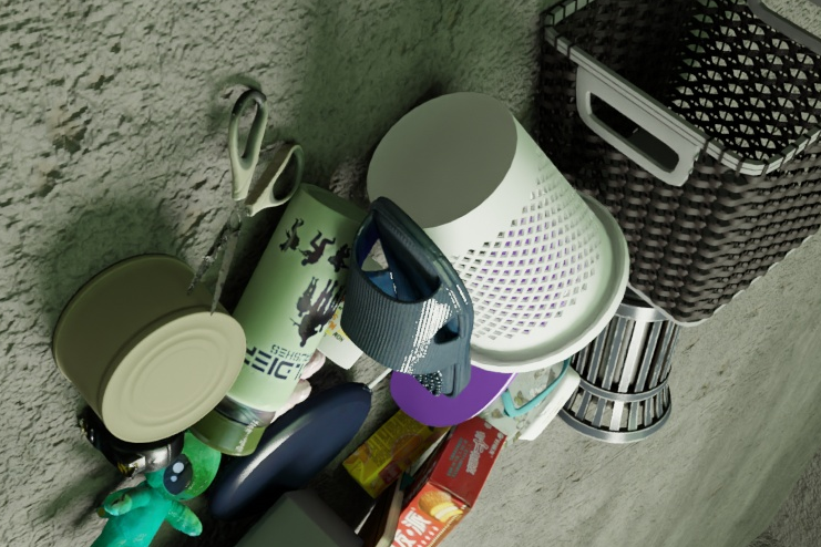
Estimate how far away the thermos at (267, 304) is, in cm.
84.2
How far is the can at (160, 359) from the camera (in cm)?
77.5
